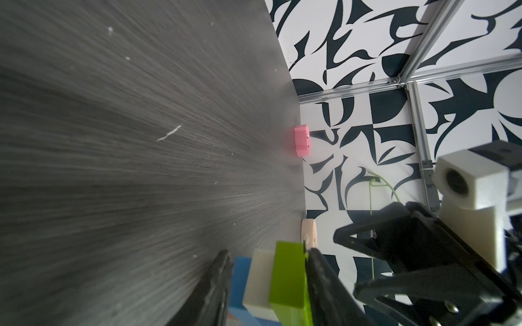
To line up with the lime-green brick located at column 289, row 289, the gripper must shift right.
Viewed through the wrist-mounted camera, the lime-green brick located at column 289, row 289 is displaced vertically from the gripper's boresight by 0.7 cm down.
